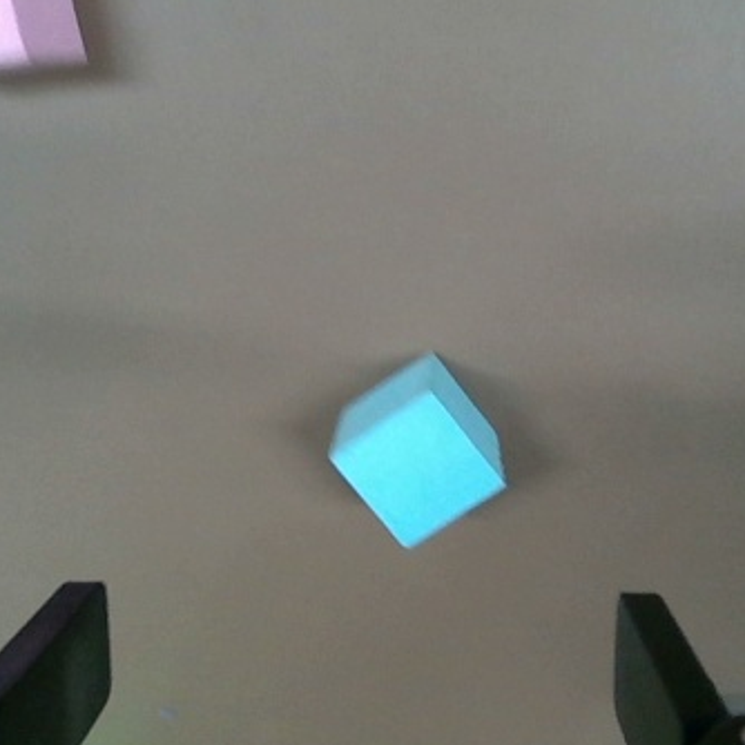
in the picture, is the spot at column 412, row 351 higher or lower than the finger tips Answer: The spot at column 412, row 351 is higher in the picture.
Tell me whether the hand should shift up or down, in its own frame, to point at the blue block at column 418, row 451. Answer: It's down in the gripper's frame.
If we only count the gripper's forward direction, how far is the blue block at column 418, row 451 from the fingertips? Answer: 22.8 centimeters more.
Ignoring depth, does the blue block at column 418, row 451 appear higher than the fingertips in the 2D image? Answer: Yes.
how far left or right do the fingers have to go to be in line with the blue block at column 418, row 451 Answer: About 1.0 centimeters to the right, I think.
